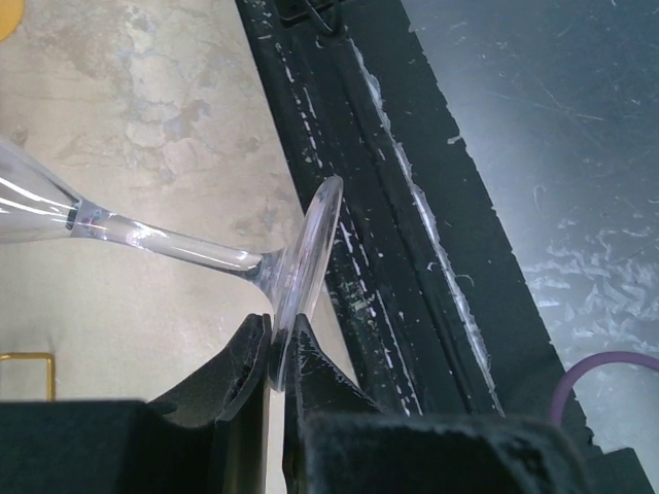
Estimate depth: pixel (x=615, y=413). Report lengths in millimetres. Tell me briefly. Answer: Roughly 290 mm.
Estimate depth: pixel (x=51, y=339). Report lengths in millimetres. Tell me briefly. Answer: Roughly 359 mm.
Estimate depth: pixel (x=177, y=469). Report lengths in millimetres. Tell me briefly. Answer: Roughly 42 mm.
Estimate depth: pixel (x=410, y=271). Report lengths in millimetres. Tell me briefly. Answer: Roughly 330 mm.
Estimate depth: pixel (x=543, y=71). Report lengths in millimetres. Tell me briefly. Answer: Roughly 349 mm.
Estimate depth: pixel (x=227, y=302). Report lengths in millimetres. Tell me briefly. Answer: Roughly 347 mm.
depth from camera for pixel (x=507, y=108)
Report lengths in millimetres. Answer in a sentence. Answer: It's about 346 mm away.
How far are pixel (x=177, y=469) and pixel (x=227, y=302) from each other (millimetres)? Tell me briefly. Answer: Roughly 313 mm in a straight line.
